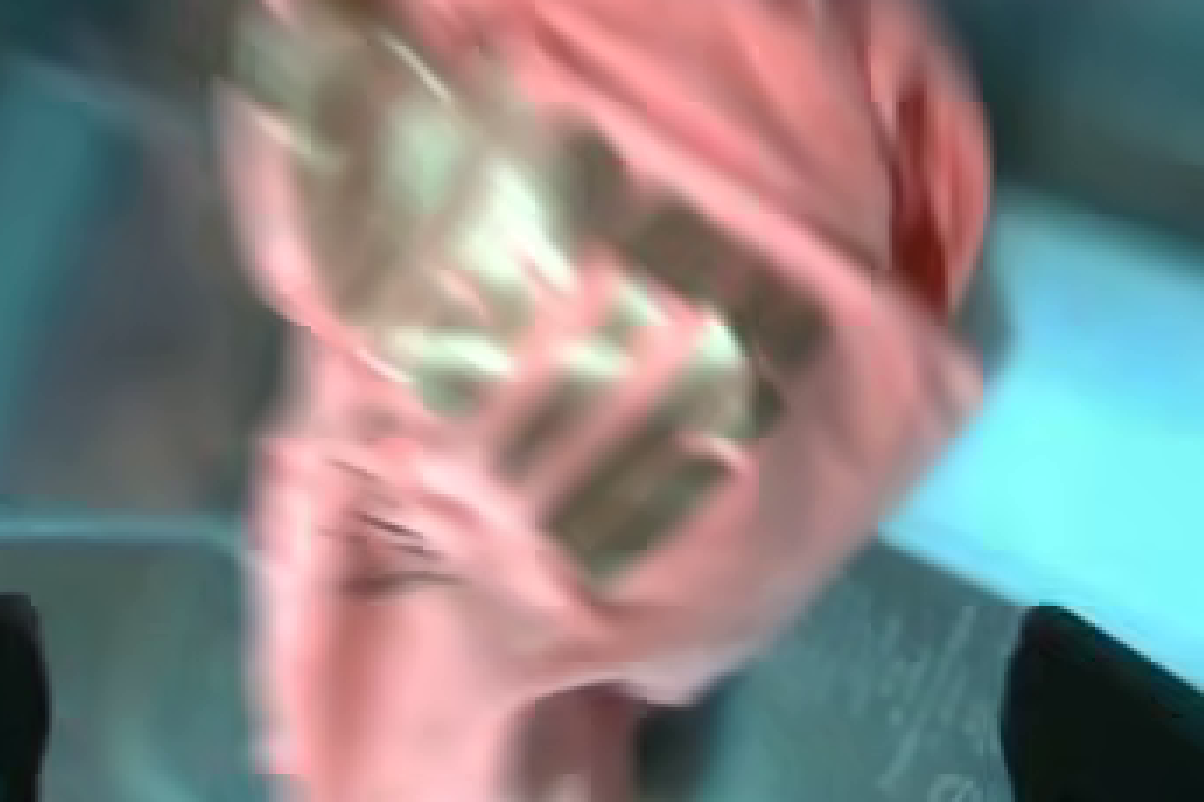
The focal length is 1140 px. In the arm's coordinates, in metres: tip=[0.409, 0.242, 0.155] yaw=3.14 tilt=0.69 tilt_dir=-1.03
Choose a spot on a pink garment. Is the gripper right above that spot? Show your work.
Pink garment: pixel (572, 386)
Going straight down, the gripper lands at: (793, 561)
Offset right in the picture ≈ -0.033 m
Offset up in the picture ≈ 0.032 m
Picture right, in the arm's axes = (cos(yaw), sin(yaw)) = (cos(3.14), sin(3.14)) = (-1.000, 0.002)
Picture up, in the arm's axes = (-sin(yaw), cos(yaw)) = (-0.002, -1.000)
Move = offset right × picture right + offset up × picture up = -0.033 × (-1.000, 0.002) + 0.032 × (-0.002, -1.000) = (0.033, -0.032) m
New position = tip + move = (0.409, 0.242) + (0.033, -0.032) = (0.442, 0.210) m
Distance to move = √(0.033² + (-0.032)²) = 0.046 m
Lined up (within 0.02 m)? 0.046 ≥ 0.02, so no
